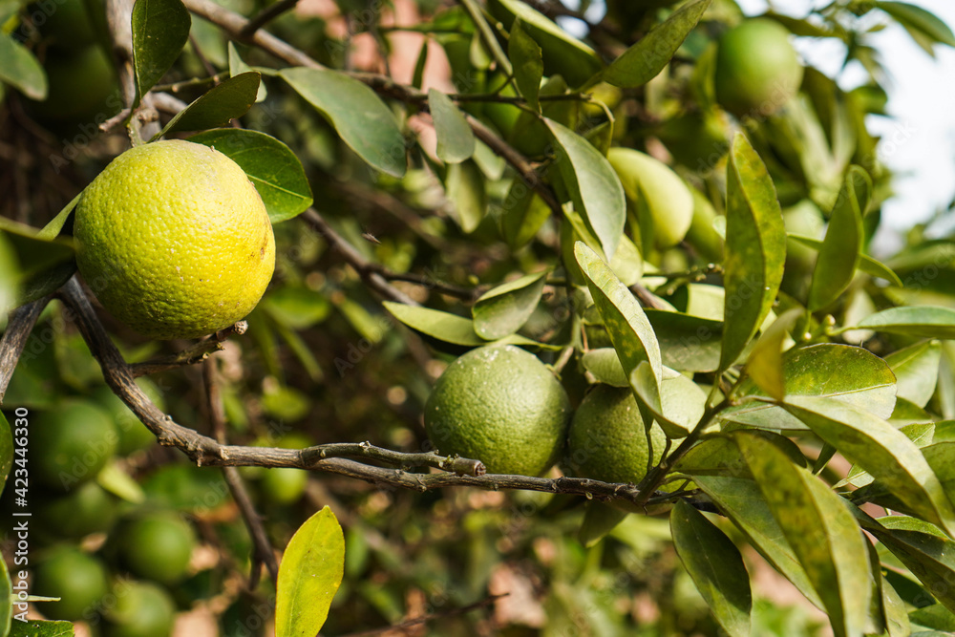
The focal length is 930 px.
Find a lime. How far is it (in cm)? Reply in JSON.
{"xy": [175, 239], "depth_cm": 29.9}
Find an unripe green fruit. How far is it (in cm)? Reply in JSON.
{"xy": [498, 412], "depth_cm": 36.4}
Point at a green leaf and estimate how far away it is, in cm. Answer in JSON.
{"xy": [749, 248], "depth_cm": 27.6}
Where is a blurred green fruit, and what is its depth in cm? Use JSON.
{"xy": [756, 69], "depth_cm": 55.1}
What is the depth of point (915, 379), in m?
0.423
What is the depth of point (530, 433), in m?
0.364
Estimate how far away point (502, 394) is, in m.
0.366
